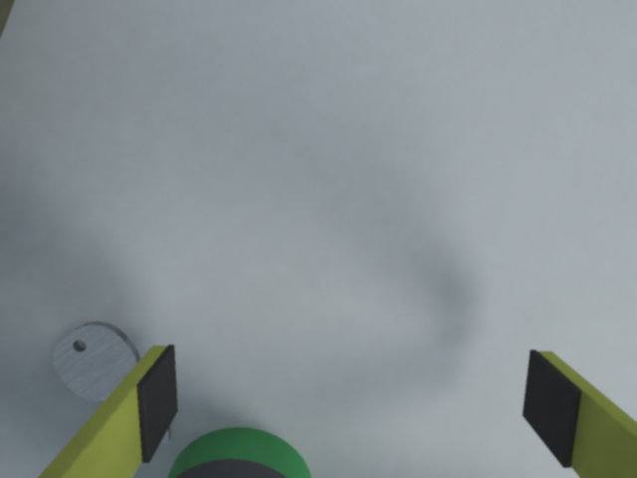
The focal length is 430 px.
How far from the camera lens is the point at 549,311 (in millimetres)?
135

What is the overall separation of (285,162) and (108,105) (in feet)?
0.170

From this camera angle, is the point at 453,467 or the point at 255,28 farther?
the point at 453,467

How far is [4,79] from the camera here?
118 mm

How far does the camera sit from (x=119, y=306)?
0.132 m

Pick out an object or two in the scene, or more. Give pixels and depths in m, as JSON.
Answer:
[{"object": "key", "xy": [96, 360], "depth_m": 0.133}]

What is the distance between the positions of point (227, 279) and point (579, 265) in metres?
0.109

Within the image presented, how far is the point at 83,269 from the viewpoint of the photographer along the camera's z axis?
0.130 meters

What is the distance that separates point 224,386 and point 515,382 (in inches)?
3.74

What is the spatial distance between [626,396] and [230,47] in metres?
0.166

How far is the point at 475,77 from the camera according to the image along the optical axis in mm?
120

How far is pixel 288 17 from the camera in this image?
116 millimetres

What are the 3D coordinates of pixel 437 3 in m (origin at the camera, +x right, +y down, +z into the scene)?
(0.032, -0.064, 0.116)

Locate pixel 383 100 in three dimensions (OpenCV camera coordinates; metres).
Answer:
(0.019, -0.039, 0.121)

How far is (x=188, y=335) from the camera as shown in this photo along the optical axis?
0.135 meters

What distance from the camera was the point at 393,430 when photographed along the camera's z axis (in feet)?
0.469

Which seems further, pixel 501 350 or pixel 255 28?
pixel 501 350
